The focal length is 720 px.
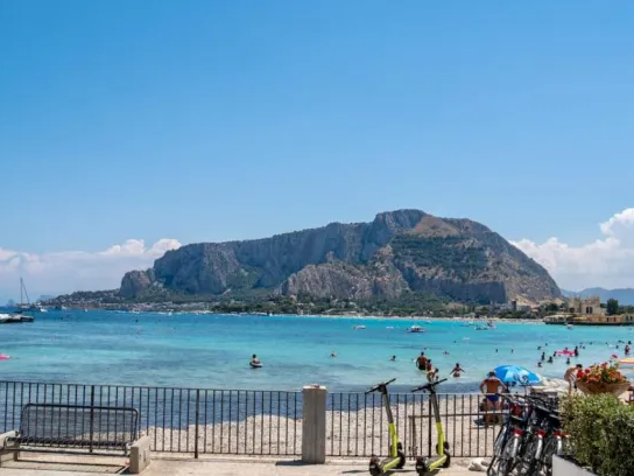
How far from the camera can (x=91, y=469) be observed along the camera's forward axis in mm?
10309

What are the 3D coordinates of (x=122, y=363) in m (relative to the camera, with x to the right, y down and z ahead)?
(-14.03, 9.08, 52.20)

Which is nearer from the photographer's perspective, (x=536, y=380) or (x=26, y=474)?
(x=26, y=474)

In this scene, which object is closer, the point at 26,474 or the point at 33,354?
the point at 26,474

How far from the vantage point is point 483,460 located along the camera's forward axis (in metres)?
10.9

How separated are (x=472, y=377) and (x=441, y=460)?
112 feet

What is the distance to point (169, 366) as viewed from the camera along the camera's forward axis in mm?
49062

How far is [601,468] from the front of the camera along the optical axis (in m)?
7.38

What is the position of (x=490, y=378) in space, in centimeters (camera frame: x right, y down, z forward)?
(529, 429, 2181)

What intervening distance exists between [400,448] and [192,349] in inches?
2476

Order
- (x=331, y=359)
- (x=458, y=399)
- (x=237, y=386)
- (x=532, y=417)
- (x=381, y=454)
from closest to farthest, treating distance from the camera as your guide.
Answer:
(x=532, y=417)
(x=381, y=454)
(x=458, y=399)
(x=237, y=386)
(x=331, y=359)

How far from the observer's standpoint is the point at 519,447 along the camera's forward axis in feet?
29.7

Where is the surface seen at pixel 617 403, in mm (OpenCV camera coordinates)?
(3224, 1773, 7650)

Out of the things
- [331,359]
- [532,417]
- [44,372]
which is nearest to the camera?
[532,417]

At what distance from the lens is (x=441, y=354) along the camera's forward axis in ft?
227

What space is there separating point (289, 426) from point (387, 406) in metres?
11.2

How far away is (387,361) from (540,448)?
49735 millimetres

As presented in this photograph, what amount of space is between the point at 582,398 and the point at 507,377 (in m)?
10.3

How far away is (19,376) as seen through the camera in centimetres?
4078

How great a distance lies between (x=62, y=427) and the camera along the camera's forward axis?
1151 cm

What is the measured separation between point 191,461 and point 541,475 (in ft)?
16.8

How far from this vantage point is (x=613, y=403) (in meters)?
7.65

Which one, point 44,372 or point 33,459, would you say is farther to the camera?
point 44,372
